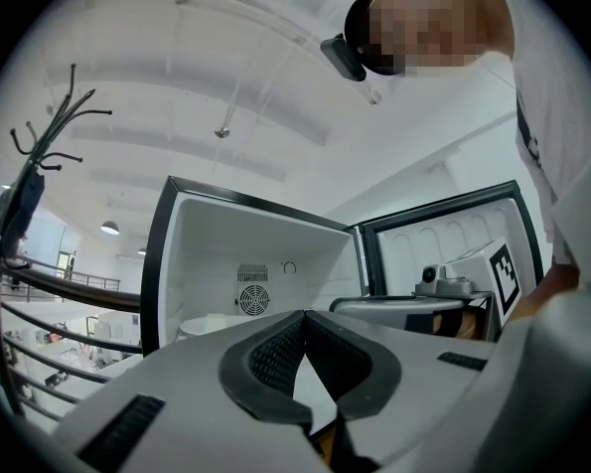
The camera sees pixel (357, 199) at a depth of 274 centimetres.
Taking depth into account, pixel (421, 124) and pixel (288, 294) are 322 centimetres apart.
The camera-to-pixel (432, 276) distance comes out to 13 centimetres.
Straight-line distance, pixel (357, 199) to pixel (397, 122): 169 centimetres.
